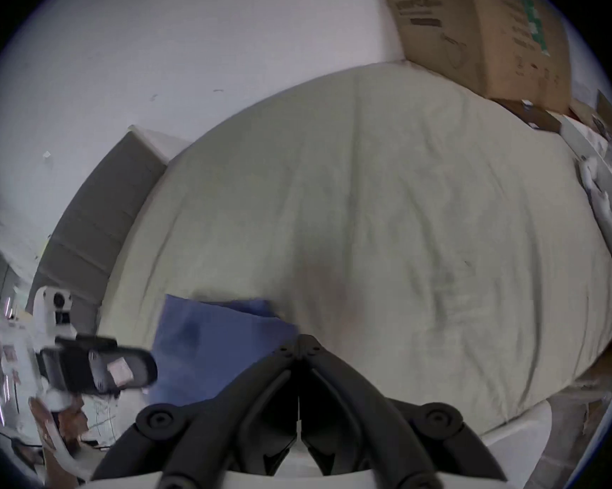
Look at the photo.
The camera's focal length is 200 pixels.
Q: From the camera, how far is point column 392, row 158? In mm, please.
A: Around 281mm.
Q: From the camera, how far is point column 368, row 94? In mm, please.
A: Around 442mm.
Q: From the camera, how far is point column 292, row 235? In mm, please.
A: Around 274mm.
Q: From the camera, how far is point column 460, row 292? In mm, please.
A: Around 159mm.
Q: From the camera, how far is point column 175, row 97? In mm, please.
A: Around 728mm.
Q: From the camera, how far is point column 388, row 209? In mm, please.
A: Around 238mm.
